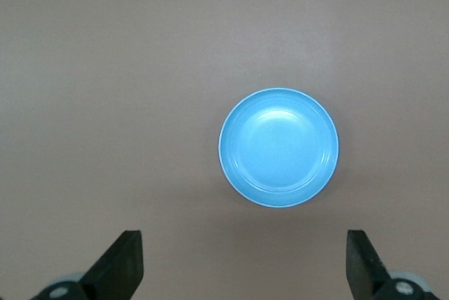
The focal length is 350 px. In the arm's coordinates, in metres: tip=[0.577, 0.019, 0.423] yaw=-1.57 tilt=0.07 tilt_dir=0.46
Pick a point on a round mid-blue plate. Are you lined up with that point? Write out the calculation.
Round mid-blue plate: at (279, 138)
Where the gripper would land: (269, 136)
Offset right in the image ≈ 0.016 m
Offset up in the image ≈ -0.004 m
Image right, in the arm's axes = (cos(yaw), sin(yaw)) = (cos(-1.57), sin(-1.57)) = (0.001, -1.000)
Image up, in the arm's axes = (-sin(yaw), cos(yaw)) = (1.000, 0.001)
Move = offset right · image right + offset up · image up = 0.016 · (0.001, -1.000) + (-0.004) · (1.000, 0.001) = (-0.004, -0.016) m
Target = tip + move = (0.577, 0.019) + (-0.004, -0.016) = (0.573, 0.003) m
Length of the move = √((-0.004)² + (-0.016)²) = 0.016 m
Lined up (within 0.02 m)? 0.016 < 0.02, so yes
